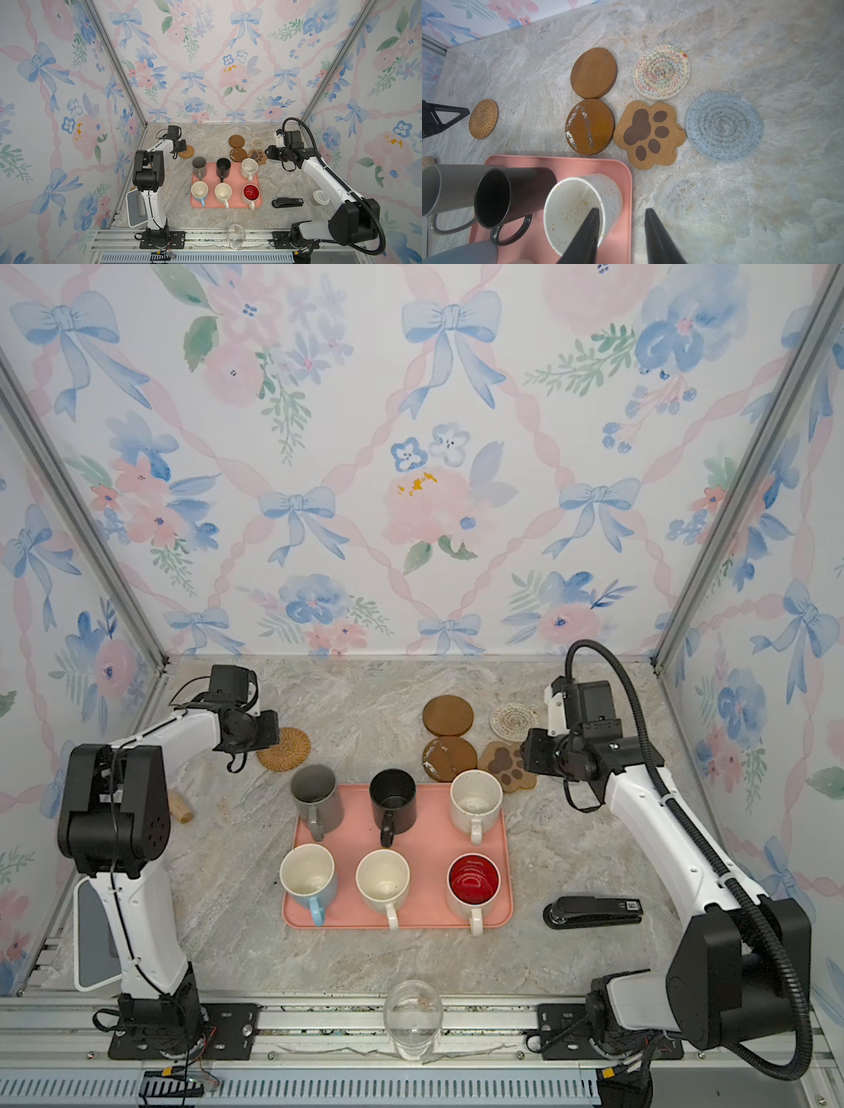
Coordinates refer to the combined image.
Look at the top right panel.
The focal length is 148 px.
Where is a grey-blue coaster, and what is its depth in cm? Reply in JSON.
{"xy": [724, 125], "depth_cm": 23.1}
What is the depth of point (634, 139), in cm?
27.0
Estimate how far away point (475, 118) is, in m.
0.417
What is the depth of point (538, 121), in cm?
35.2
